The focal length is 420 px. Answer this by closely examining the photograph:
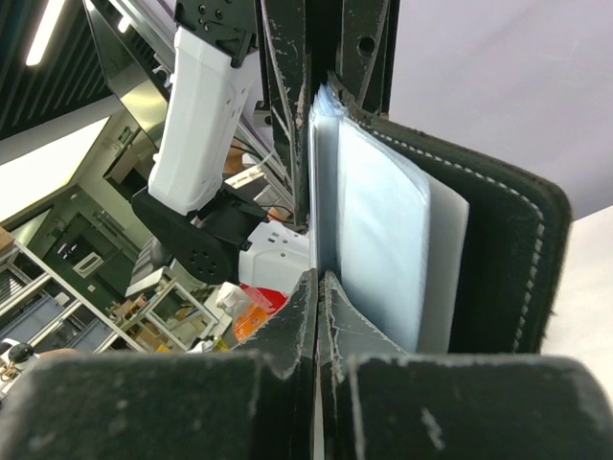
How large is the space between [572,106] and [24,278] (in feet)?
12.438

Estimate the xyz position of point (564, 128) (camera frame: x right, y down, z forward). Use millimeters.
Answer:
(356, -139, 553)

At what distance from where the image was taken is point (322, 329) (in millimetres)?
92

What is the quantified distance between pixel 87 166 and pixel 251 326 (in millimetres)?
4798

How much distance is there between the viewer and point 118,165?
496.1 cm

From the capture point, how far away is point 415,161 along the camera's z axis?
0.324ft

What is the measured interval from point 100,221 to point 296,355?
205.87 inches

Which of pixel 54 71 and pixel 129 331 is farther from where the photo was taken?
pixel 129 331

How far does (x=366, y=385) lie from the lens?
0.107 feet

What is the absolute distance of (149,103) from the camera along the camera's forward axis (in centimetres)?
66.8

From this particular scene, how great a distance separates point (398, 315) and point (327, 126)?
0.061 meters

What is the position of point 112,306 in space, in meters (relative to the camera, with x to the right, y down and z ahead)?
(-2.146, 0.846, 4.656)

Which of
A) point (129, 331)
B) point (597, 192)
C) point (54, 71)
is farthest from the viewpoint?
point (129, 331)

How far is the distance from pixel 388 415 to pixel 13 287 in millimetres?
3960

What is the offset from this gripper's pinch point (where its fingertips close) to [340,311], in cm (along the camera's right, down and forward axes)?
(0.4, 0.3, -4.7)

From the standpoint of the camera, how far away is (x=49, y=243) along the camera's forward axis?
4421 millimetres

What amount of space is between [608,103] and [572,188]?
0.410 ft

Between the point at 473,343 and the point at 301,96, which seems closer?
the point at 473,343

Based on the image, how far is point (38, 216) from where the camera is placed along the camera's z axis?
4.527 metres

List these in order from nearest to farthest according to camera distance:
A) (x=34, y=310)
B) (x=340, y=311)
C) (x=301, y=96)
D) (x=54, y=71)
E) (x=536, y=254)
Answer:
(x=536, y=254) → (x=340, y=311) → (x=301, y=96) → (x=34, y=310) → (x=54, y=71)

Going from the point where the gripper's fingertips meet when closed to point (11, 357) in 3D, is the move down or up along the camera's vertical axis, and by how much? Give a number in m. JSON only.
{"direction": "down", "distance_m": 0.223}

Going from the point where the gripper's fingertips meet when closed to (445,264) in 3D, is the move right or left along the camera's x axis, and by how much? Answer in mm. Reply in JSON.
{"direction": "right", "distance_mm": 27}

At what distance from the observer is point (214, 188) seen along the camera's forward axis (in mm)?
418

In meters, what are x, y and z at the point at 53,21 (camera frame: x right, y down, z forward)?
(-1.743, -1.435, 2.903)

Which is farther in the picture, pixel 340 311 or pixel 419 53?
pixel 419 53

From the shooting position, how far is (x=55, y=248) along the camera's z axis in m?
4.437

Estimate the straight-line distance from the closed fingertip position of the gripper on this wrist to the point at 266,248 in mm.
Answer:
274
